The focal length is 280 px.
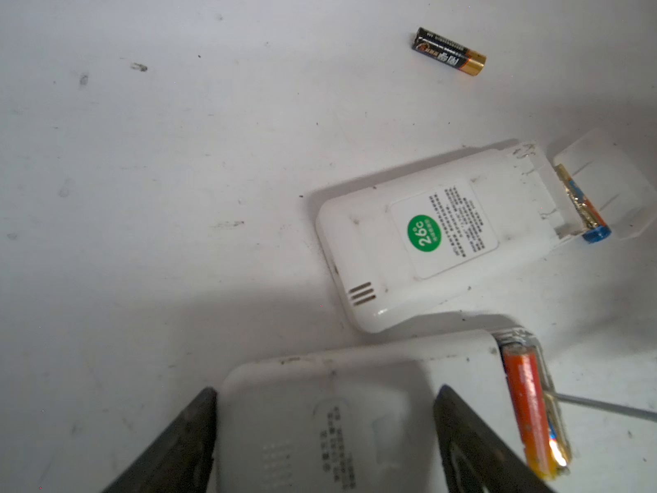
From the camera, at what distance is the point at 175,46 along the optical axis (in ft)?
0.44

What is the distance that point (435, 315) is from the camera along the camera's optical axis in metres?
0.13

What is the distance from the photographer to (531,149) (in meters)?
0.15

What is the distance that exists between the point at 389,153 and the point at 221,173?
0.08 meters

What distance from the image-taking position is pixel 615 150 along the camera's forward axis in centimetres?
15.8

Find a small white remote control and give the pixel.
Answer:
(357,405)

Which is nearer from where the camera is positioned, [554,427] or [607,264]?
[554,427]

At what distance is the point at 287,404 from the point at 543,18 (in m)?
0.28

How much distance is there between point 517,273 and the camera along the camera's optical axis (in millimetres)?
138

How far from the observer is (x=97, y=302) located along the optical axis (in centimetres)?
10.2

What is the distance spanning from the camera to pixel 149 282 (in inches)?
4.19

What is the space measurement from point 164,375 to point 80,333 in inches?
1.29

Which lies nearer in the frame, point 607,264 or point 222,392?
point 222,392

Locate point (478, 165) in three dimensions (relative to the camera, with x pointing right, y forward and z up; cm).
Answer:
(6.9, 12.9, 3.5)

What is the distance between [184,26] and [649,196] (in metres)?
0.27

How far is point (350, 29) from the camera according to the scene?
160 mm

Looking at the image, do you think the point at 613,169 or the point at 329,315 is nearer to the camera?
the point at 329,315

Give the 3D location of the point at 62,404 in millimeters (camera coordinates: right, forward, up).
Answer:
(-90, 93, -50)
